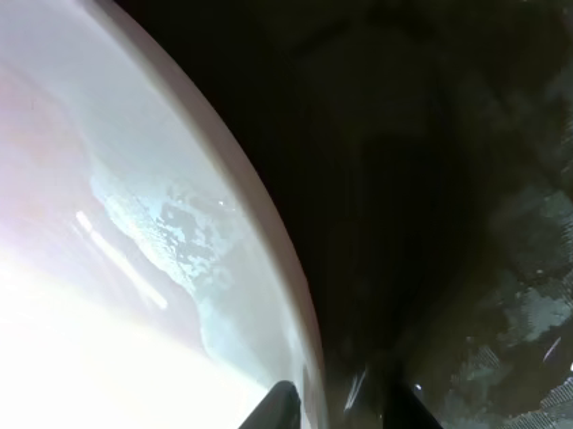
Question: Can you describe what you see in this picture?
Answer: A close-up shows part of a white, round-edged object like a plate with glare and wet-looking patches, beside a dark, glossy surface, with dark gripper tips at the bottom edge.

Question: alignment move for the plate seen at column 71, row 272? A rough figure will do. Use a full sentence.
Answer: For a straight-on approach to the plate seen at column 71, row 272, shift the end effector 3 inches to the left and 1 inch up.

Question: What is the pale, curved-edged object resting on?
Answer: The pale, curved-edged object is resting on a dark, shiny surface.

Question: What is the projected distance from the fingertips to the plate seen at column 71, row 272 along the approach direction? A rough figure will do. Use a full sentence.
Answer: The gripper's remaining advance to be level with the plate seen at column 71, row 272 is 1 inch.

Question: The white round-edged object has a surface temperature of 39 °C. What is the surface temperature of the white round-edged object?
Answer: 39 °C

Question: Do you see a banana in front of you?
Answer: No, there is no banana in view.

